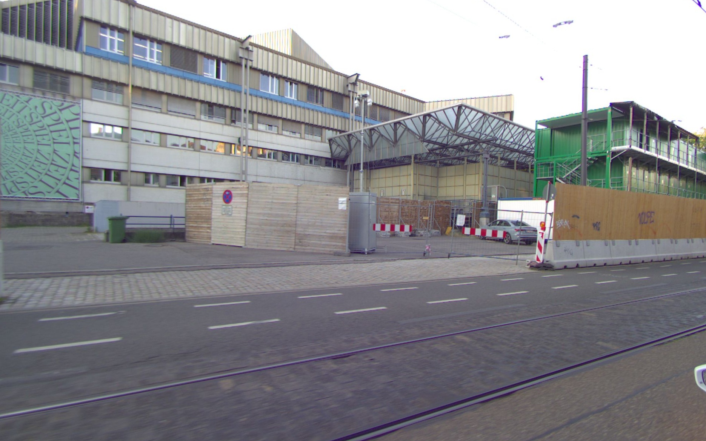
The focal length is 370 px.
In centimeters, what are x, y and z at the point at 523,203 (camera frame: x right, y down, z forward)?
(1166, -111, 2538)

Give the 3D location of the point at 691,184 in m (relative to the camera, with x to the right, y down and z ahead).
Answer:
(28.68, -2.94, 31.54)

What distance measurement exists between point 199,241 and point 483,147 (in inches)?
1076

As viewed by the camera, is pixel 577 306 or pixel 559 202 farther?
pixel 559 202

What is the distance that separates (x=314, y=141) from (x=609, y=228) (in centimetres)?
2730

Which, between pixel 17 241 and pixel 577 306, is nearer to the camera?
pixel 577 306

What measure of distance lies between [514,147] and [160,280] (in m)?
31.1

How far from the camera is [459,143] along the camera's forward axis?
29.8 m

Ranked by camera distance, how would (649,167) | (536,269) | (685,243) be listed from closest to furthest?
(536,269)
(685,243)
(649,167)

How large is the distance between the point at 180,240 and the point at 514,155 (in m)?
30.9

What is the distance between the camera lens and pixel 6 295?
6563 mm

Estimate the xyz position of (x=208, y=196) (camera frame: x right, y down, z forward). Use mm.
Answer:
(-5994, -954, 15424)

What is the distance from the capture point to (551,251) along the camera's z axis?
44.0 ft

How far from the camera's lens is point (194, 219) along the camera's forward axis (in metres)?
16.1

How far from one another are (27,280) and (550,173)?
2842 centimetres

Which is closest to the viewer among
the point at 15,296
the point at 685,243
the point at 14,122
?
the point at 15,296

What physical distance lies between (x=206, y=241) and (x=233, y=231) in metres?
1.63

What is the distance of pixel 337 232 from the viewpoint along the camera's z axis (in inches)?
555

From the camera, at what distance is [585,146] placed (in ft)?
88.3

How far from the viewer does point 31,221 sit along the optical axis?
21.6m

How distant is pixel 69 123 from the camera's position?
81.1 feet

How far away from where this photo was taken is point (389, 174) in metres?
35.7

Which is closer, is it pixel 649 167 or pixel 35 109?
pixel 35 109
